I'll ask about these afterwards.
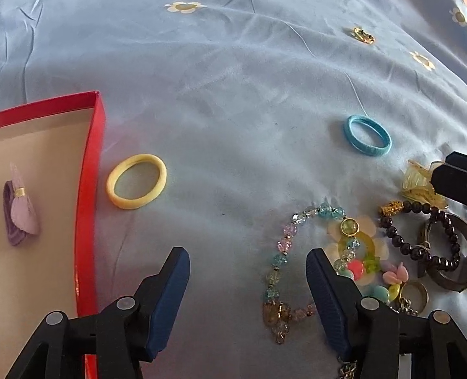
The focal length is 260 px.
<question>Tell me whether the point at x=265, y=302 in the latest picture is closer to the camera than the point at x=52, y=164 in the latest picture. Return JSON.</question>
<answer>{"estimate": true}</answer>
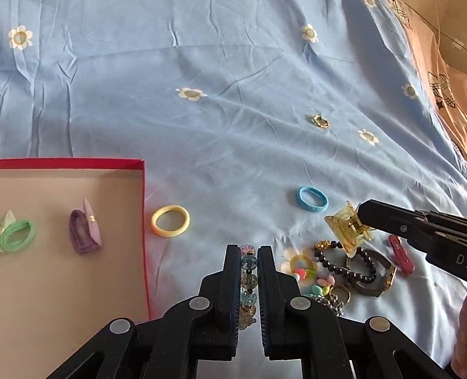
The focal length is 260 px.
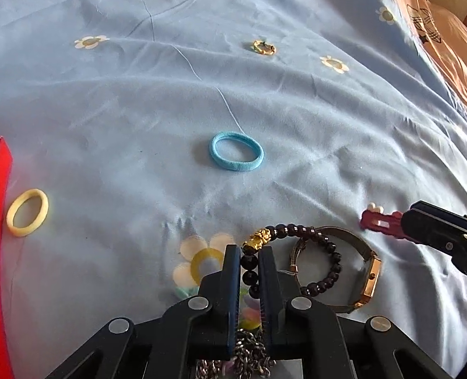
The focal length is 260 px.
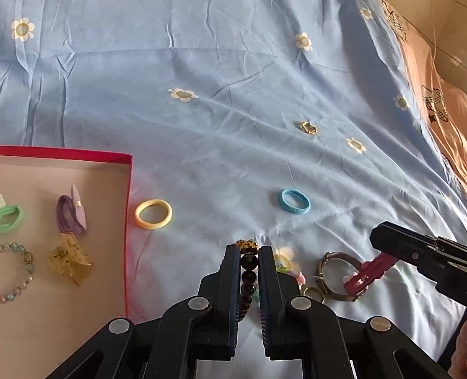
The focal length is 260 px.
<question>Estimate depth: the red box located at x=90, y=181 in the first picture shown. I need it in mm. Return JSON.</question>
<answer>{"estimate_mm": 134}</answer>
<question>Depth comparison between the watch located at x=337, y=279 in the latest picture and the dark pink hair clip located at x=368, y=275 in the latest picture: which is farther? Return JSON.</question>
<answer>{"estimate": "watch"}</answer>
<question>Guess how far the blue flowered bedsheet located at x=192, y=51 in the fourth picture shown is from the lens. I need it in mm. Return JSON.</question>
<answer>{"estimate_mm": 437}</answer>
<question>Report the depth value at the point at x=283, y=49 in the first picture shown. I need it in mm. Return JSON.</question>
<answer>{"estimate_mm": 210}</answer>
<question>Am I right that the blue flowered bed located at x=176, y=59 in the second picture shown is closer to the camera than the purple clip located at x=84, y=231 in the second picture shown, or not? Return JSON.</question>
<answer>{"estimate": false}</answer>
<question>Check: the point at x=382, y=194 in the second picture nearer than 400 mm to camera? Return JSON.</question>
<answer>{"estimate": true}</answer>
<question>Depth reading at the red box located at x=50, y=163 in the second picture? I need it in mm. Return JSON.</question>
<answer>{"estimate_mm": 232}</answer>
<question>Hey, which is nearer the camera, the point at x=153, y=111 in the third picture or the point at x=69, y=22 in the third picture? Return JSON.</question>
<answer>{"estimate": "point at x=153, y=111 in the third picture"}</answer>
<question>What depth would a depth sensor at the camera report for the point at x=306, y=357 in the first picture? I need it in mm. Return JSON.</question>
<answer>{"estimate_mm": 105}</answer>
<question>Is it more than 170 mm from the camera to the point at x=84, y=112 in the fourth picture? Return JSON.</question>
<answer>{"estimate": true}</answer>
